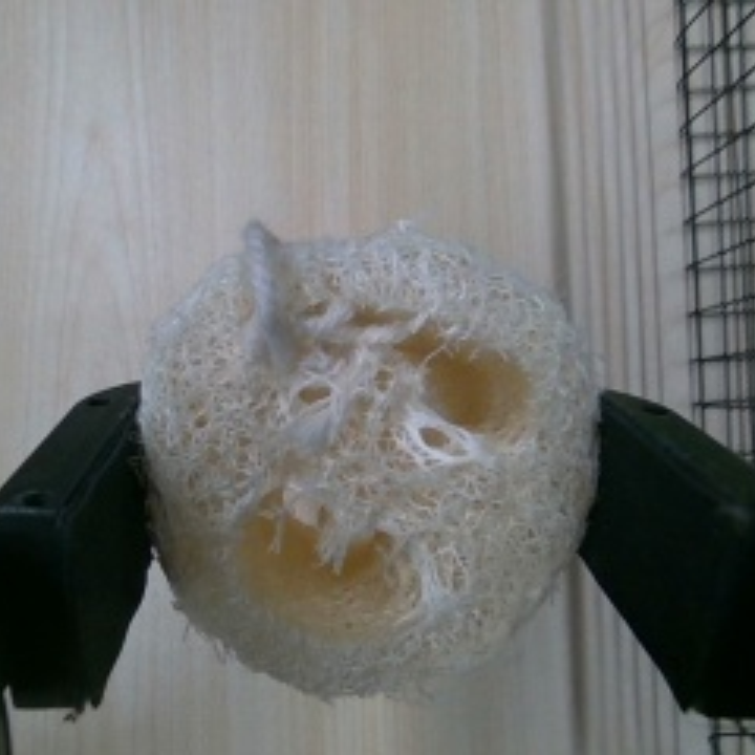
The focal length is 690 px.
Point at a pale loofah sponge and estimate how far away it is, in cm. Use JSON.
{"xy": [350, 476], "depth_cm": 8.0}
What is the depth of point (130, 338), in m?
0.21
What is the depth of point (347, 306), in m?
0.08
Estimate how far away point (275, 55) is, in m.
0.21
